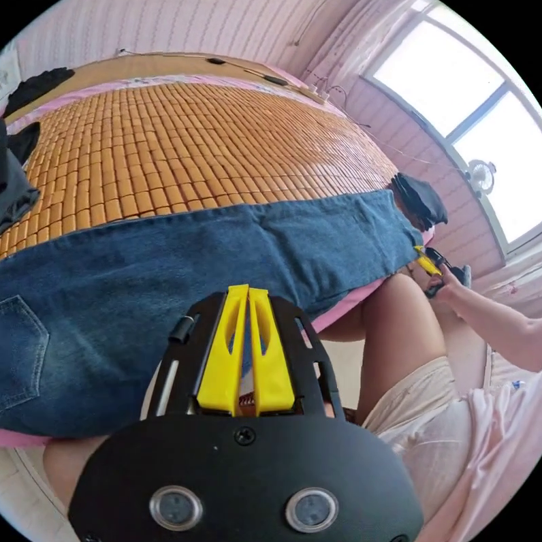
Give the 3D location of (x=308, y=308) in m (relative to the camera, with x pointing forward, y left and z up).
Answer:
(0.310, -0.063, -0.060)

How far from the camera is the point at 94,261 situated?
18.5 cm

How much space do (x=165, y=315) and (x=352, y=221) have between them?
47.1 centimetres

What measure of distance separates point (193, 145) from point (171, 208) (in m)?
0.211

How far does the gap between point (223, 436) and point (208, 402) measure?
1.7cm

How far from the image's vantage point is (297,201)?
39.5 cm

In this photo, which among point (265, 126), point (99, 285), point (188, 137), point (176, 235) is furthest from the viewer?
point (265, 126)

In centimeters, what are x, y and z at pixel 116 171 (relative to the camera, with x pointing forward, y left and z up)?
(26.3, 28.8, 19.8)

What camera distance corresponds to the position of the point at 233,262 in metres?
0.271

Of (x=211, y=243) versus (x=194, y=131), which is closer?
(x=211, y=243)

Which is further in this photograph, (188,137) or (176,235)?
(188,137)

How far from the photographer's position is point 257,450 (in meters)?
0.039

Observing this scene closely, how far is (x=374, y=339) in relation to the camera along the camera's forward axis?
1.381ft

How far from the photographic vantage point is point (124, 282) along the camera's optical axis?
195 mm

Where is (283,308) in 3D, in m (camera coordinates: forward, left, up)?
(0.104, -0.007, -0.021)

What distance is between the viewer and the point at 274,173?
1.431 feet

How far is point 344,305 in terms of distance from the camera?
0.397 m

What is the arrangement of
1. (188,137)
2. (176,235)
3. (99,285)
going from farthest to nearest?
(188,137), (176,235), (99,285)

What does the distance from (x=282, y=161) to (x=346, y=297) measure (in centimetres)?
38.1

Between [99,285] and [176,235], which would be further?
[176,235]

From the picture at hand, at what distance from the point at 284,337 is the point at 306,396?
3.0 cm

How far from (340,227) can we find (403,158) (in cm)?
168.4

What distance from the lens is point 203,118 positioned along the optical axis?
0.439 metres
